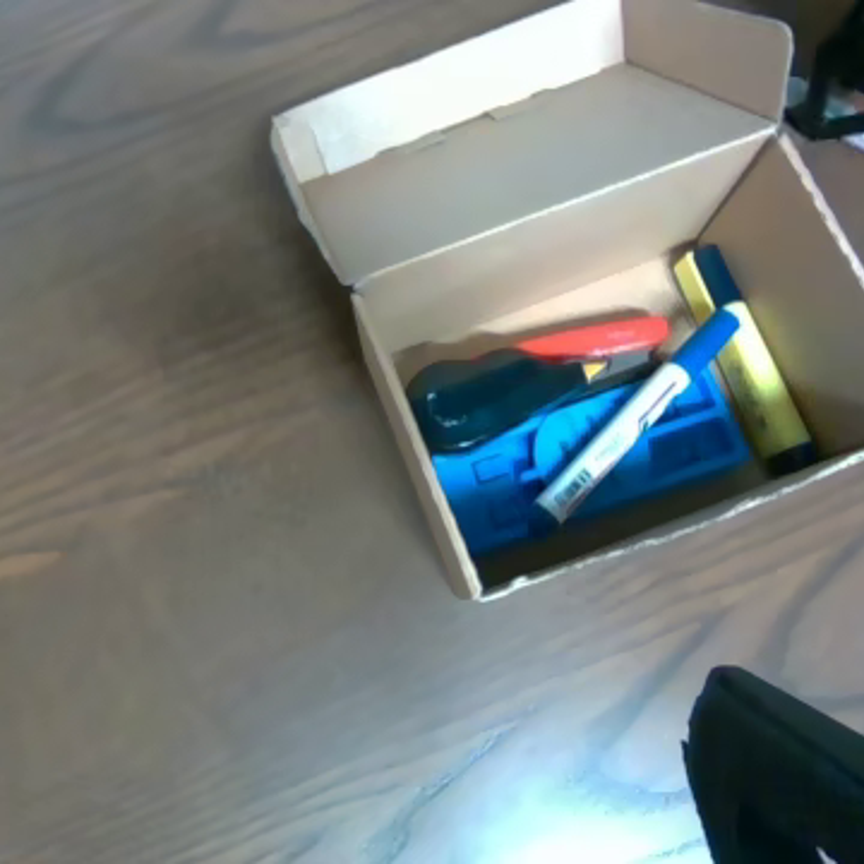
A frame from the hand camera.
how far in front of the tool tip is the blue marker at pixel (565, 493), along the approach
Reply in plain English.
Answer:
The fingertips would draw level with the blue marker at pixel (565, 493) after a forward move of 24.0 cm.
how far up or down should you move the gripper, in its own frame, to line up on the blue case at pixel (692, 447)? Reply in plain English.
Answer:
The gripper's vertical error to the blue case at pixel (692, 447), expressed in its own frame, is 9.7 cm down.
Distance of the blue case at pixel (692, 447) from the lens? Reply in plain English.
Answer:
The distance between the camera and the blue case at pixel (692, 447) comes out to 37.1 cm.
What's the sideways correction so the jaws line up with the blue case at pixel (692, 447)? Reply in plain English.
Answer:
Seen from the wrist camera, the blue case at pixel (692, 447) is offset from the fingertips by 17.6 cm right.
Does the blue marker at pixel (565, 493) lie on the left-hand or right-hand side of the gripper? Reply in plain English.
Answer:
In the photo, the blue marker at pixel (565, 493) is found to the right of the gripper.
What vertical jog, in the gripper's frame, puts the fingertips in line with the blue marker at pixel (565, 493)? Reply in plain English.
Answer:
The TCP, moving up or down in the gripper frame to center on the blue marker at pixel (565, 493), needs to go 11.0 cm down.
